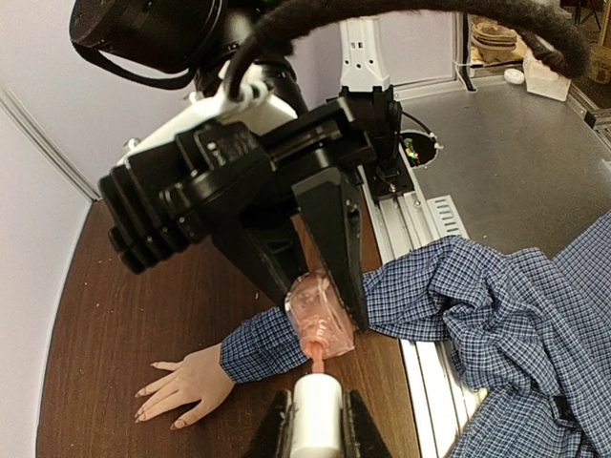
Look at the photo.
farther from lens, the spot at (223, 129) or the spot at (465, 419) ... spot at (465, 419)
Distance (the spot at (465, 419), the spot at (62, 221)) (millimeters) ... 944
the spot at (276, 281) to the spot at (148, 244) dist (millimeters) ... 87
the spot at (384, 150) depth (from camera) (millimeters) ... 482
the spot at (148, 244)-to-spot at (62, 221) depth gap (millimeters) ... 604
